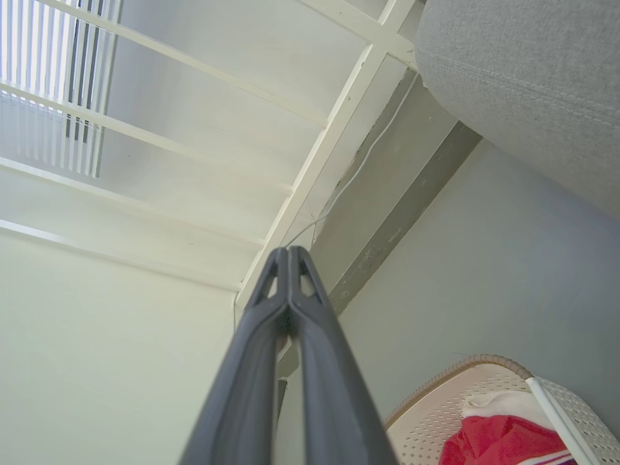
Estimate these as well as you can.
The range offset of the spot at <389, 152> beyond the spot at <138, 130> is 5.1 in.
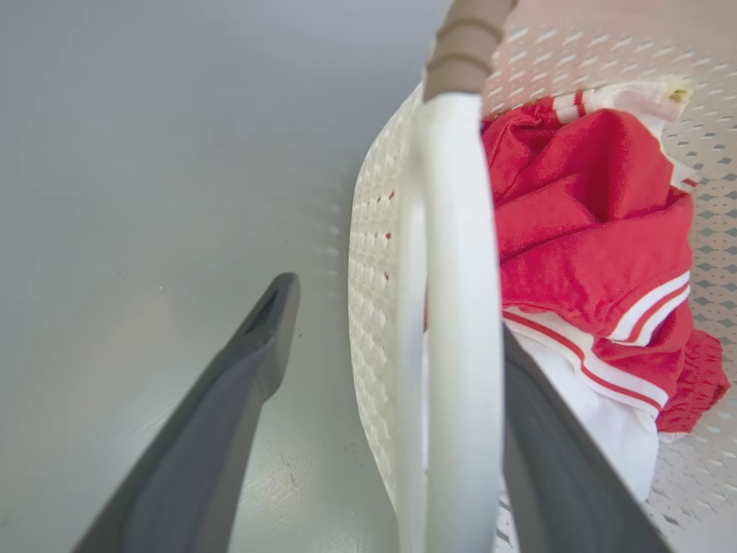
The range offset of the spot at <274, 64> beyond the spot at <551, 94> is 1.0 in.
